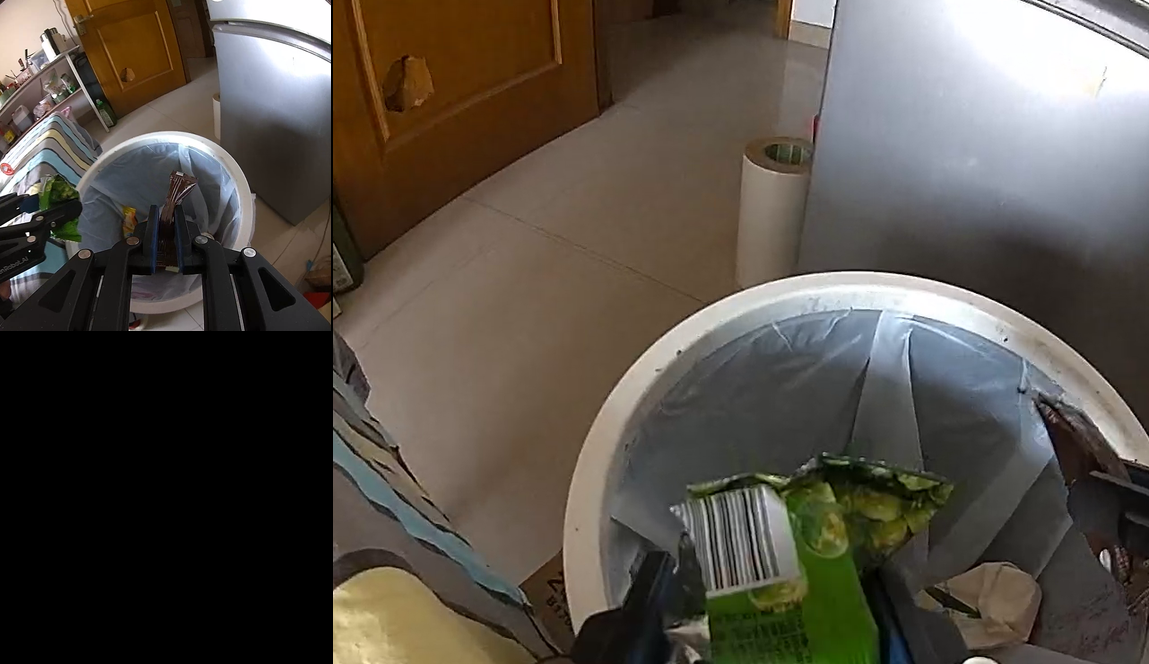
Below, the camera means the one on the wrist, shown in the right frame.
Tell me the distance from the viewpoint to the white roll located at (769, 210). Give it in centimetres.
80.6 cm.
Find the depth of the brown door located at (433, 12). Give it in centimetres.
87.0 cm.
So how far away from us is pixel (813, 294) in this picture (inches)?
9.7 in.
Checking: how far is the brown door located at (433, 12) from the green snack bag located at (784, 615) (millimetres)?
1247 mm.
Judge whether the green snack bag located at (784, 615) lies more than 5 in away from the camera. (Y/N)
N.
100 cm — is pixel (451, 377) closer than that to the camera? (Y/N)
Y.
